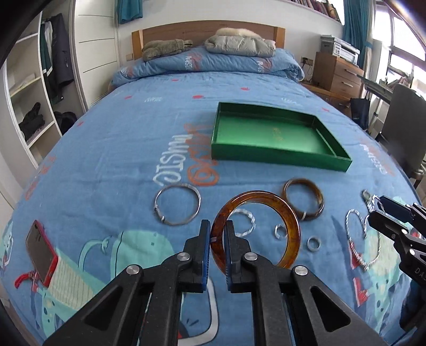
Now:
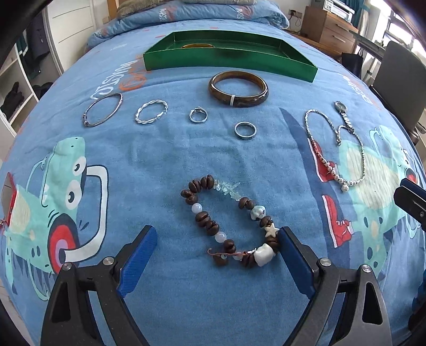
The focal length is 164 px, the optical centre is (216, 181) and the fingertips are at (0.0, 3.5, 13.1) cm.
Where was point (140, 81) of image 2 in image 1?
[212, 176]
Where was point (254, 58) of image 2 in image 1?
[306, 157]
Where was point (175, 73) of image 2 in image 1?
[245, 173]
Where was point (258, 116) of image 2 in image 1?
[319, 228]
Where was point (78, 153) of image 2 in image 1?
[165, 255]
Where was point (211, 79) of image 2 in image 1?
[283, 190]
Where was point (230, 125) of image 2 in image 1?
[303, 239]
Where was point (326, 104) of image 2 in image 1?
[356, 197]
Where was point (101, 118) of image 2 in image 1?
[180, 217]
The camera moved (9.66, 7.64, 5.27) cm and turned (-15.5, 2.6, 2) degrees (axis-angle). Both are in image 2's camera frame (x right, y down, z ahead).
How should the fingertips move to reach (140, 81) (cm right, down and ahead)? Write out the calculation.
Match in image 1: (212, 176)
Lens distortion: too large to triangulate
Depth by eye ≈ 20.0 cm
Right of the camera ≈ -11.8 cm
Down from the camera ≈ -15.5 cm
From the fingertips = (right, down, depth) - fingertips = (-11.8, -15.5, 20.0) - (0.0, 3.5, 13.1) = (-11.8, -19.0, 6.9) cm
Between the fingers? no
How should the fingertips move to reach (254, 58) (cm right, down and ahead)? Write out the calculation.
Match in image 1: (306, 157)
Lens distortion: too large to triangulate
Depth by eye ≈ 20.3 cm
Right of the camera ≈ 6.0 cm
Down from the camera ≈ -19.5 cm
From the fingertips = (right, down, depth) - fingertips = (6.0, -19.5, 20.3) - (0.0, 3.5, 13.1) = (6.0, -23.0, 7.2) cm
Between the fingers? no
